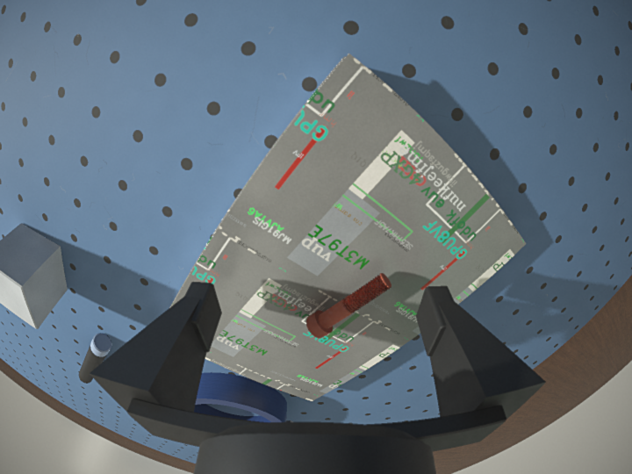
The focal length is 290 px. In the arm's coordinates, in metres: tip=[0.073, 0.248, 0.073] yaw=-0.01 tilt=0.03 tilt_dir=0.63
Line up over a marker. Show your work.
Marker: at (95, 355)
Going straight down, the gripper lands at: (318, 282)
Offset right in the image ≈ -0.179 m
Offset up in the image ≈ -0.090 m
Image right, in the arm's axes = (cos(yaw), sin(yaw)) = (cos(-0.01), sin(-0.01)) = (1.000, -0.010)
Image up, in the arm's axes = (-sin(yaw), cos(yaw)) = (0.010, 1.000)
Move = offset right × image right + offset up × image up = -0.179 × (1.000, -0.010) + (-0.090) × (0.010, 1.000) = (-0.180, -0.088) m
New position = tip + move = (0.073, 0.248) + (-0.180, -0.088) = (-0.107, 0.160) m
Distance to move = √((-0.180)² + (-0.088)²) = 0.200 m
Lined up already (within 0.02 m)? 0.200 ≥ 0.02, so no
